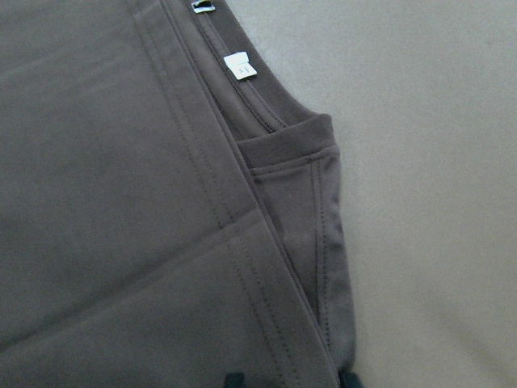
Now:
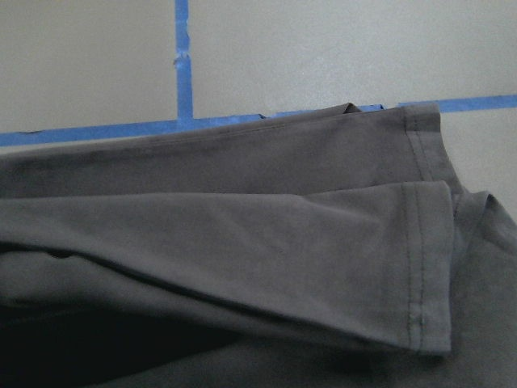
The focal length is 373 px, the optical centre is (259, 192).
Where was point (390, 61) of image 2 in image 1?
out of view
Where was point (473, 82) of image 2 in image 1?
out of view
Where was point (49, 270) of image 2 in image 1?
out of view
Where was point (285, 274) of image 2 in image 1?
out of view
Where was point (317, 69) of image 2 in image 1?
out of view
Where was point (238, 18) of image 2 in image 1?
out of view
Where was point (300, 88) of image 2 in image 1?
out of view
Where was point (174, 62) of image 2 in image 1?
out of view
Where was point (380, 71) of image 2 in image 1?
out of view
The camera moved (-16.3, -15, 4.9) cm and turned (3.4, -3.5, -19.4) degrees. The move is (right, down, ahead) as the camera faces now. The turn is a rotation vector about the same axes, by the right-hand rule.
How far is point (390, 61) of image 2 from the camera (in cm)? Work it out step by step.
Match in image 1: out of view, so can't triangulate
Depth by eye ≈ 26.0 cm
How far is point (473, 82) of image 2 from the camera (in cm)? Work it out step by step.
Match in image 1: out of view, so can't triangulate
Depth by eye ≈ 25.2 cm
